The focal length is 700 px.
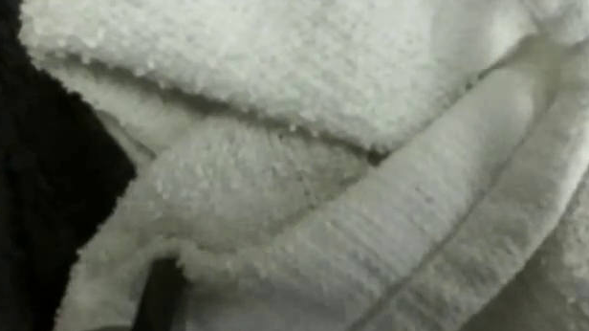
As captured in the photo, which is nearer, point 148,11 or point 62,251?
point 148,11

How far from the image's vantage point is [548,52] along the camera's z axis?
0.454 feet

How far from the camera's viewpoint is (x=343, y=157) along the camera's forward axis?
0.470 ft

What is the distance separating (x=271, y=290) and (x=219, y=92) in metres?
0.040

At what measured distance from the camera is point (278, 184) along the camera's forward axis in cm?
14.4

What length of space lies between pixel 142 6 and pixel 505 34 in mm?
69

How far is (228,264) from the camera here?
5.50 inches

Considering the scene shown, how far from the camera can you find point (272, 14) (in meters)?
0.133

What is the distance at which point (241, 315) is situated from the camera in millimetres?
141

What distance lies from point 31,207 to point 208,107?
0.200ft

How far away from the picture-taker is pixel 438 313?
0.450 feet

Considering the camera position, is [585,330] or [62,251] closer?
[585,330]

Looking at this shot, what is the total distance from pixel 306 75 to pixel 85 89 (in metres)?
0.047

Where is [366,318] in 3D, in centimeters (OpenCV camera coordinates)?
(1.4, 3.0, 13.9)

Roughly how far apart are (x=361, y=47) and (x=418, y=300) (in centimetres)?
5.0

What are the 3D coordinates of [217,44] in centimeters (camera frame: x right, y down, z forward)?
(-1.5, -2.3, 13.2)

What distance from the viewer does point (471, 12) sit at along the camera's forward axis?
136 millimetres

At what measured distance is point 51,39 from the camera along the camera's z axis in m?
0.131

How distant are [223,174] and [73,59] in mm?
38

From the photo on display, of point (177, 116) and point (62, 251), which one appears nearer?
point (177, 116)

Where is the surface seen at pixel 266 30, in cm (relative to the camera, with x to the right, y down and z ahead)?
(-0.6, -2.6, 13.3)
